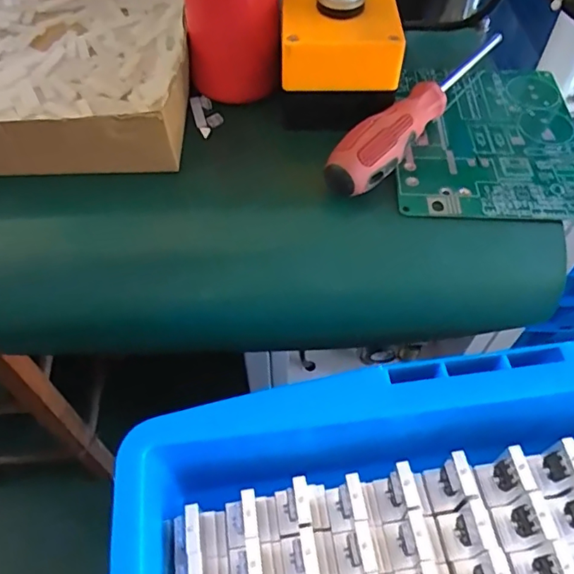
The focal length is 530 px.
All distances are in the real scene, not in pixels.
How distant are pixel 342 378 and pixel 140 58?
0.931 feet

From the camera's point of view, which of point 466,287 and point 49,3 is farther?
point 49,3

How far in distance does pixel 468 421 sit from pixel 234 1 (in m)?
0.298

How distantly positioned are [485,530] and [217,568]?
15.7 centimetres

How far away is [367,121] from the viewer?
0.990 ft

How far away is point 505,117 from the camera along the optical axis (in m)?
0.355

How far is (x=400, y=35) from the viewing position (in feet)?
0.968

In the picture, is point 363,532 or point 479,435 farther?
point 479,435

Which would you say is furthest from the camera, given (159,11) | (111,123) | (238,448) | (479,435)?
(159,11)

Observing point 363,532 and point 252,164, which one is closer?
point 363,532

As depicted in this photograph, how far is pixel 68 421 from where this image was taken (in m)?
0.864

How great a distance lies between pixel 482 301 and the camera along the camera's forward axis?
1.059 ft

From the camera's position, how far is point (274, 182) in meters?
0.343

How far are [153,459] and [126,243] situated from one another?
127mm

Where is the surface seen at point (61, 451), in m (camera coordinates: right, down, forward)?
(-0.423, 0.307, 1.007)

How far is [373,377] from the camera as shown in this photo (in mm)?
316

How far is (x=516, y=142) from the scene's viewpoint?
1.103 feet

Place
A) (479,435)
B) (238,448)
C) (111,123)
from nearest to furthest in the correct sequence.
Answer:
(111,123) < (238,448) < (479,435)

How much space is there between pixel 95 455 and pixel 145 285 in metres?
0.762

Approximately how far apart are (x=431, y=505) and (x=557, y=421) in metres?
0.102

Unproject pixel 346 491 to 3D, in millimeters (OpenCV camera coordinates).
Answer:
(35, 121, 322)

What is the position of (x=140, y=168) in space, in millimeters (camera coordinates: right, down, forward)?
(-91, -74, 322)

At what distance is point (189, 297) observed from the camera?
321 millimetres
